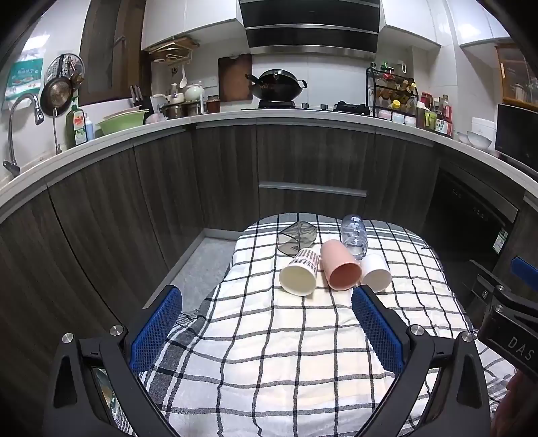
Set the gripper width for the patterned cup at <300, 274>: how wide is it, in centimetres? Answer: 6.9 centimetres
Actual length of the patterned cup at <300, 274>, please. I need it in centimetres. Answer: 9.7 centimetres
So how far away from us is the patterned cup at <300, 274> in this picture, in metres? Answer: 0.377 metres
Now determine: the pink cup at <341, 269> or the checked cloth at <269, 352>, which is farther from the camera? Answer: the pink cup
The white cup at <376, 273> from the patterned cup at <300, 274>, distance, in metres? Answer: 0.157 metres
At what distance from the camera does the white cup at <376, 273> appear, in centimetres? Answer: 36.6 centimetres
